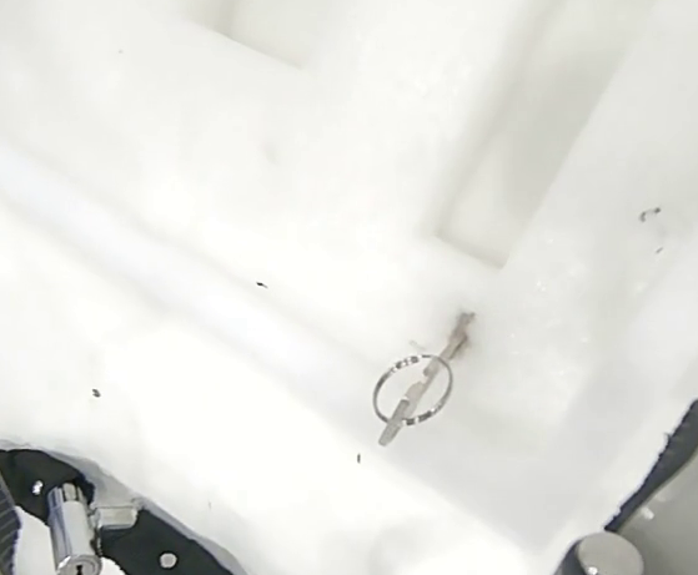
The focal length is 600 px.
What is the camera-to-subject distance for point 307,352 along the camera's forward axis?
0.176 metres

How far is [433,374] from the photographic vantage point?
157mm

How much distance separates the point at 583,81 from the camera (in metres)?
0.136

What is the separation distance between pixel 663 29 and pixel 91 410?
0.255 metres

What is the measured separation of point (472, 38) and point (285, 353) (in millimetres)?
96

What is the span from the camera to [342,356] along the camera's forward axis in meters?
0.171

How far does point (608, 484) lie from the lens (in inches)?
6.81

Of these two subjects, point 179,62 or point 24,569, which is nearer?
point 179,62

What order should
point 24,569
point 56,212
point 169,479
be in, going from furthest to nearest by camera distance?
point 24,569, point 169,479, point 56,212

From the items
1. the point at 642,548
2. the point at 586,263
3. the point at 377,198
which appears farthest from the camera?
the point at 377,198

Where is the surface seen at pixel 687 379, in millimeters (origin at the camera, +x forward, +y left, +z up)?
(162, -90, -25)

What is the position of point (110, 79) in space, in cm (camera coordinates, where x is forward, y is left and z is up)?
(20.3, 8.0, 6.8)

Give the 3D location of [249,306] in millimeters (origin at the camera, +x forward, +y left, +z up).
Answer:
(184, 32, -6)

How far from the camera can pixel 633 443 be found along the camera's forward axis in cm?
16.9

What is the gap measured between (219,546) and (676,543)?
21.2cm

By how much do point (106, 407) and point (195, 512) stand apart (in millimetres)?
64

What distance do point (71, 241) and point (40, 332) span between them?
79mm

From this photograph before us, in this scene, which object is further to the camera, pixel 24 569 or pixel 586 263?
pixel 24 569

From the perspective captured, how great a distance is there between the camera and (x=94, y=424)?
267 mm

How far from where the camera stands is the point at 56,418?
27.9 cm

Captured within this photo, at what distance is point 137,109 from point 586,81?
0.443 ft

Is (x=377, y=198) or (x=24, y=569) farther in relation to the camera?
(x=24, y=569)

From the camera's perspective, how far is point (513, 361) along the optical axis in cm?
14.5
